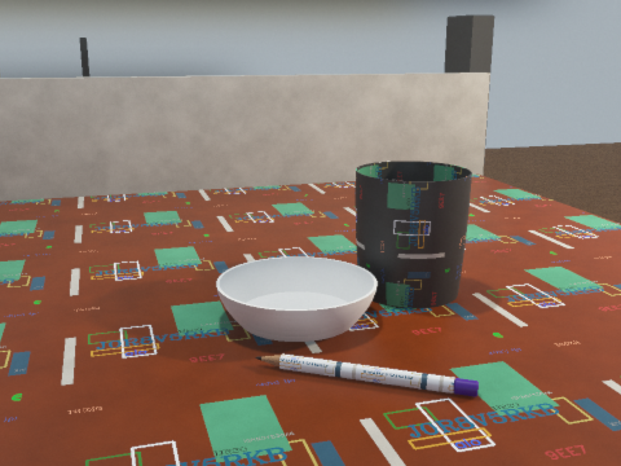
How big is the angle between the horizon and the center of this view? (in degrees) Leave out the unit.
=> 16
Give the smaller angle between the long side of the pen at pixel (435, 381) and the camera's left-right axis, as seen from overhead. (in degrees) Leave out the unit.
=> 17
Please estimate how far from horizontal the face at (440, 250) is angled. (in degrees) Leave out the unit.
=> 87
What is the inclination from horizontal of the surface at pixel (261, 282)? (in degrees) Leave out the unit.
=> 59
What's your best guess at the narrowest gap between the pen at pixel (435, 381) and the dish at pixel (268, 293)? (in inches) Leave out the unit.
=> 1.1
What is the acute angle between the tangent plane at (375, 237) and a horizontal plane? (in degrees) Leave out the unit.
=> 87
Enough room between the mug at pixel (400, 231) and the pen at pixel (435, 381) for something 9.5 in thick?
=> No
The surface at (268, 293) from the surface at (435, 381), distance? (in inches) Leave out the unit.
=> 7.7
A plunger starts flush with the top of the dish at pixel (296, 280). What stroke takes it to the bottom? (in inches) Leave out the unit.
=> 1.0
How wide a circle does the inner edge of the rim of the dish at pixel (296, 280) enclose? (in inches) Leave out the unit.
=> 4.7
